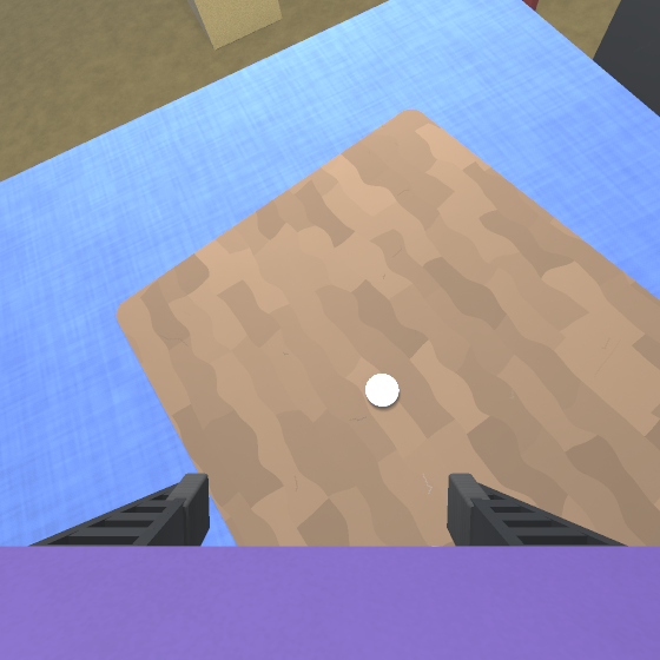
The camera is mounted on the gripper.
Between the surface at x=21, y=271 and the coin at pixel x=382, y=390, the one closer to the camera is the coin at pixel x=382, y=390.
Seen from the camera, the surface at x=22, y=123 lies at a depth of 167.0 cm.
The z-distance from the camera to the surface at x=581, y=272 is 24.7 cm.
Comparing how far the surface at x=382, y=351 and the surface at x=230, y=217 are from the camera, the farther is the surface at x=230, y=217.
